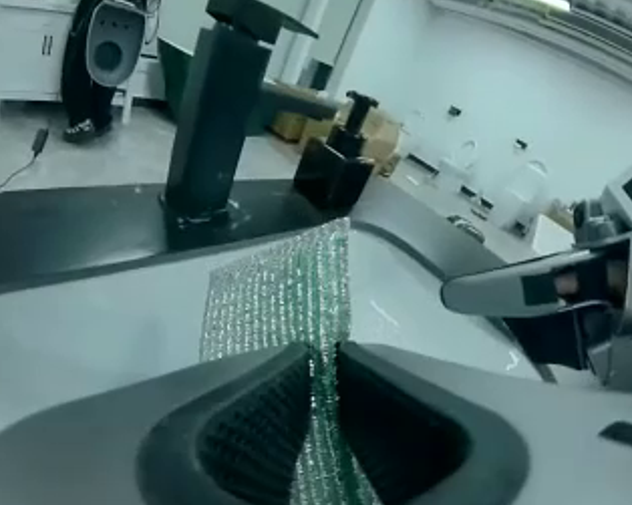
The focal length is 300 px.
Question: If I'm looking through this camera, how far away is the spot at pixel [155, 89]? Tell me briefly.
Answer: The camera is 2.16 meters from the spot at pixel [155, 89].

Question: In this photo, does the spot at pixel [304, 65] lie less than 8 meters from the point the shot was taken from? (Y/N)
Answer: Y

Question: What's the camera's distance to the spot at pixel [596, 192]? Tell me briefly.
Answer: It's roughly 2.86 meters from the lens.

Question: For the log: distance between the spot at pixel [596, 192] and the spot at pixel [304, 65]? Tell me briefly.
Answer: 3.97 meters

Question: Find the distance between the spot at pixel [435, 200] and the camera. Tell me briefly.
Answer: Looks like 3.31 meters.

